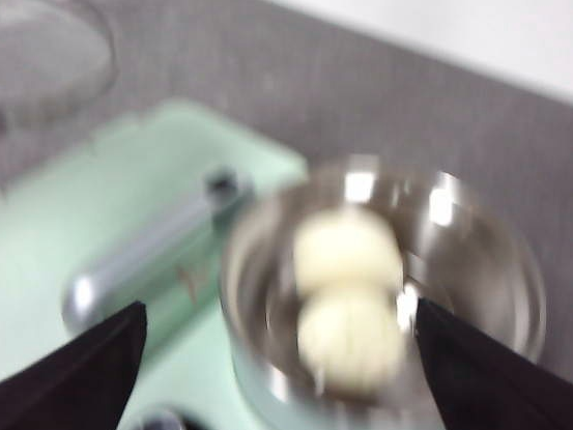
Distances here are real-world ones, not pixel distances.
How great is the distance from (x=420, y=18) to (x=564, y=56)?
0.185 metres

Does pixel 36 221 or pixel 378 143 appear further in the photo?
pixel 378 143

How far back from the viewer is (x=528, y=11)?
55.2 centimetres

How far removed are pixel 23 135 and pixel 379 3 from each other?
494 mm

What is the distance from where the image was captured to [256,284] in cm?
25.9

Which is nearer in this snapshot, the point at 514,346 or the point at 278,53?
the point at 514,346

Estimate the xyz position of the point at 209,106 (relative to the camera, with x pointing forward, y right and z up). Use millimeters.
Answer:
(563, -93, 132)

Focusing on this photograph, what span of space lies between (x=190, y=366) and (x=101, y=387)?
19.9 centimetres

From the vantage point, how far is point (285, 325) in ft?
0.859

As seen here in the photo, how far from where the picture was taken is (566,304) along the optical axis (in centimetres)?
38.6

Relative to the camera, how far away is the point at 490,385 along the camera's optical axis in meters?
0.087

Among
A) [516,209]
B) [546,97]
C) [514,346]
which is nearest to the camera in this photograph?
[514,346]

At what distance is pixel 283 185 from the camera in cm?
27.1

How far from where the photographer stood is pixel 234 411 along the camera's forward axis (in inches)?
10.66

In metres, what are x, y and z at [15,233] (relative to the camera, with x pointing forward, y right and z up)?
(0.315, -0.183, -0.013)

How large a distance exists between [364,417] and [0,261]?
0.247 metres

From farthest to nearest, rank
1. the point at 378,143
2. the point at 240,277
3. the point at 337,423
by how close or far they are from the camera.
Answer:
the point at 378,143
the point at 240,277
the point at 337,423

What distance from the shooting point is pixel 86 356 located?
0.300 feet

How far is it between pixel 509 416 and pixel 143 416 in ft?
0.772

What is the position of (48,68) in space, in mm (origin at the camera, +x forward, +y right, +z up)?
(615, -316, 194)

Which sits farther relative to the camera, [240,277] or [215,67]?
[215,67]

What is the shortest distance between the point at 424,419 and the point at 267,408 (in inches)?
2.99

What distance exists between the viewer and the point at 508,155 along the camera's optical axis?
506 millimetres
